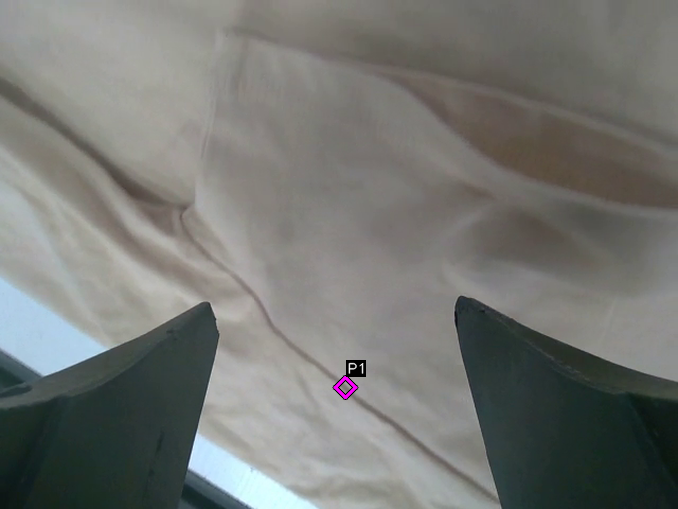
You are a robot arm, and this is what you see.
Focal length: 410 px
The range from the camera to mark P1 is 0.22 m.
